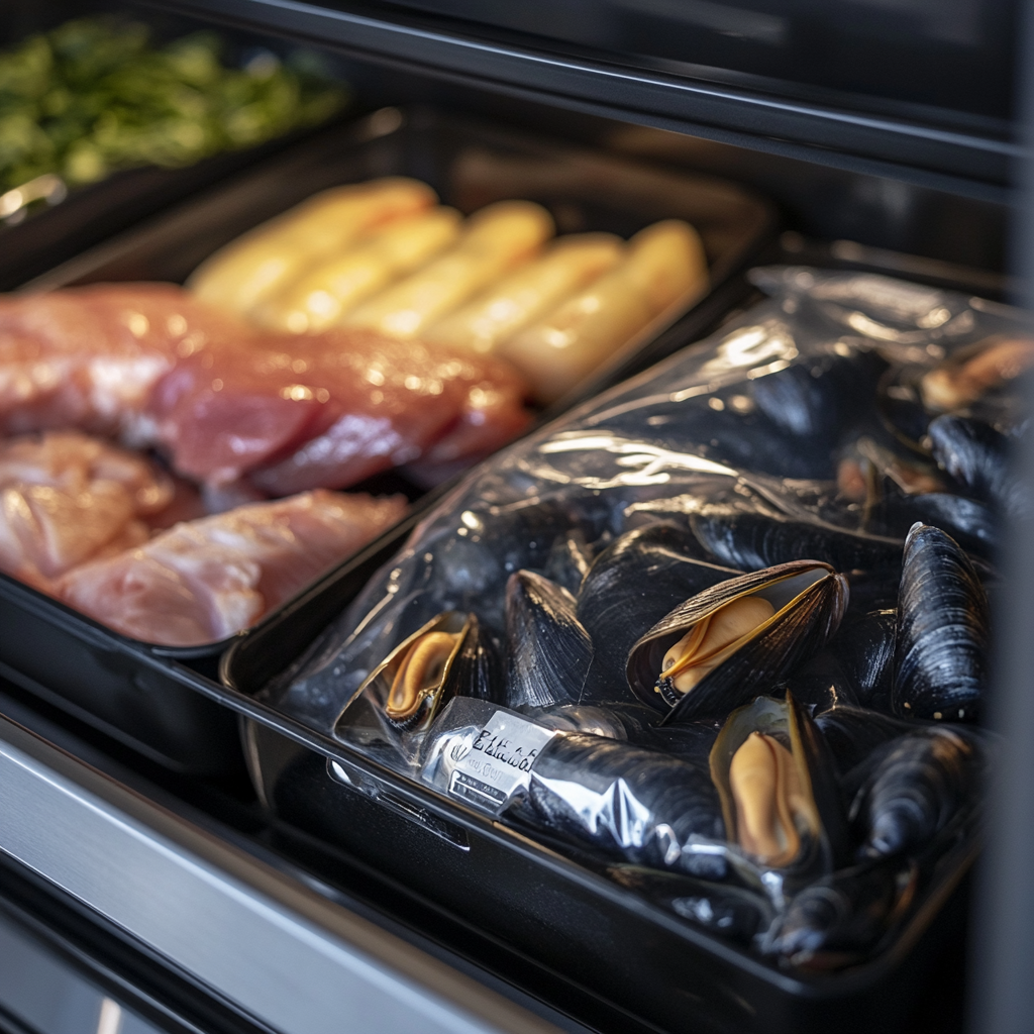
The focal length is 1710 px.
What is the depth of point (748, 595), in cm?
45.3
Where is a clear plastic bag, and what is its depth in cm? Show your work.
Location: (680, 535)
Edge pixels: (436, 789), (1031, 359)
Size in pixels = sqrt((1031 - 436)^2 + (789 - 359)^2) = 734 px
True size: about 20.9 cm
Distance from the camera = focal length * true size / size in pixels = 1710 * 20.9 / 734 = 48.7 cm
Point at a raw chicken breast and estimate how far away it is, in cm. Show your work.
Location: (331, 410)
Edge pixels: (158, 419), (523, 394)
Size in pixels = sqrt((523 - 158)^2 + (419 - 394)^2) = 366 px
True size: about 13.7 cm
Distance from the camera = focal length * true size / size in pixels = 1710 * 13.7 / 366 = 64.0 cm
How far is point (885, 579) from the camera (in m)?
0.476
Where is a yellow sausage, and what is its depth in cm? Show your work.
Location: (303, 239)
Edge pixels: (196, 293), (423, 183)
Size in pixels = sqrt((423 - 196)^2 + (293 - 183)^2) = 252 px
True size: about 11.8 cm
Distance from the camera = focal length * true size / size in pixels = 1710 * 11.8 / 252 = 80.1 cm
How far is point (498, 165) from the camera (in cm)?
84.4
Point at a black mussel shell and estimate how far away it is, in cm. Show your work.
Location: (756, 653)
Edge pixels: (638, 695), (845, 584)
Size in pixels = sqrt((845 - 638)^2 + (695 - 584)^2) = 235 px
True size: about 6.1 cm
Distance from the camera = focal length * true size / size in pixels = 1710 * 6.1 / 235 = 44.4 cm
